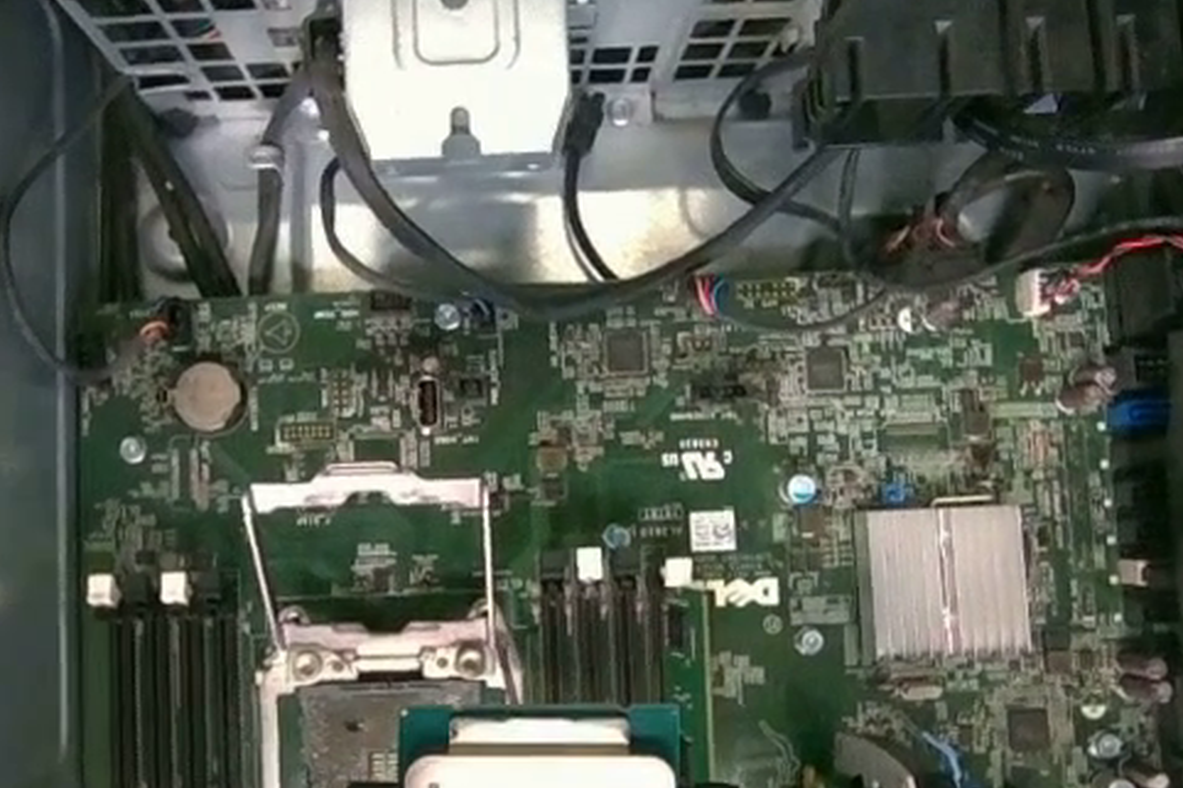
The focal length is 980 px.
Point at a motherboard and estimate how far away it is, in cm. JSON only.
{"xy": [840, 541], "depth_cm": 28.1}
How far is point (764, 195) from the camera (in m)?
0.274
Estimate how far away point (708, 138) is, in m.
0.305
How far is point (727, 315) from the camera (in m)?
0.272
